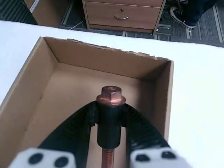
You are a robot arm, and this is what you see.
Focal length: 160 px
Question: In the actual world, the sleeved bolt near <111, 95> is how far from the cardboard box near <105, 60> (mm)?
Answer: Approximately 91 mm

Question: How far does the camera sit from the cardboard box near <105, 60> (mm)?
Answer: Approximately 200 mm

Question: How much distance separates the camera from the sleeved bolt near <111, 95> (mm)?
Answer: Approximately 119 mm

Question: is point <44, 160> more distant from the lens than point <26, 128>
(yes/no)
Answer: No

